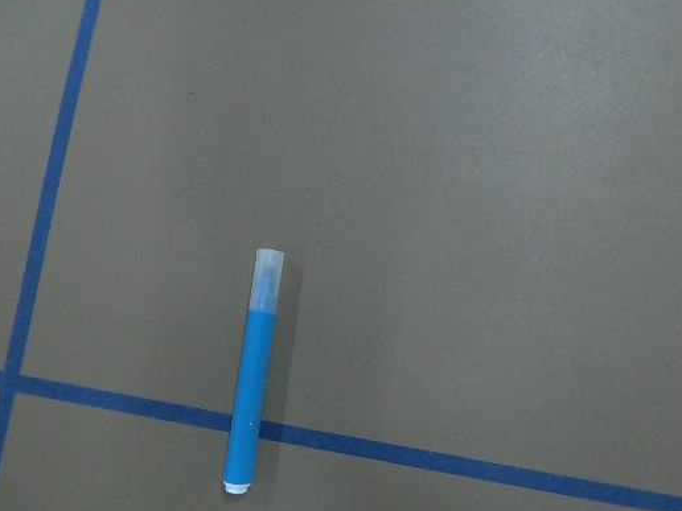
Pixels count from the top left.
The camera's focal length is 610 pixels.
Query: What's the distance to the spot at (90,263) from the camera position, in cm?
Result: Maybe 36.4 cm.
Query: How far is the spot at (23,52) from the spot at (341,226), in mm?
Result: 231 mm or so.
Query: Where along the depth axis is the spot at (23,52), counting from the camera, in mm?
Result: About 387 mm.
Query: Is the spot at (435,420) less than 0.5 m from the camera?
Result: Yes.
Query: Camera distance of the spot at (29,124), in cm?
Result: Somewhere near 38.0 cm.
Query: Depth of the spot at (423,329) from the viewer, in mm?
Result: 342 mm.
